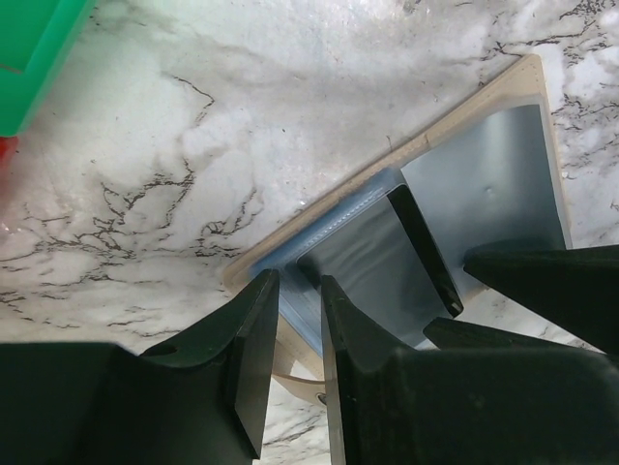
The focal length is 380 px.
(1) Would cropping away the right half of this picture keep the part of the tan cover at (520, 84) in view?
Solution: no
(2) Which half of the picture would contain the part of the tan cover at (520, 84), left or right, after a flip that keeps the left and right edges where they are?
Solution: right
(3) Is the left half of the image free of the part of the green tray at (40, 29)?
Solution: no
